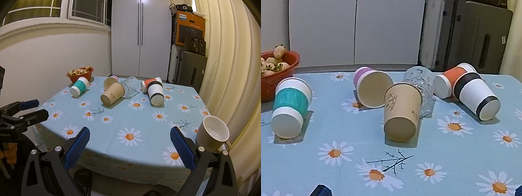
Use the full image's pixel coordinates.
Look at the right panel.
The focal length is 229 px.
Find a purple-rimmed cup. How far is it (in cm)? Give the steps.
Position in the image: (371, 87)
Edges: (364, 106), (376, 70)
Apparent size = sqrt((376 - 364)**2 + (106 - 70)**2) = 38 px
Actual size ~ 7.4 cm
Distance from the camera = focal length * actual size / apparent size = 229 * 7.4 / 38 = 44.6 cm
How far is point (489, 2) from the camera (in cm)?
118.4
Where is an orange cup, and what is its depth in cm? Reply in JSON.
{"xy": [452, 80], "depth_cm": 49.2}
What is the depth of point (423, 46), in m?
1.730
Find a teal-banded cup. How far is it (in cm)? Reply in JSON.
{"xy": [289, 109], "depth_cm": 31.1}
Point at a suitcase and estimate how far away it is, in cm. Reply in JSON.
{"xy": [475, 38], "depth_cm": 127.1}
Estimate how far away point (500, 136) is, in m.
0.422
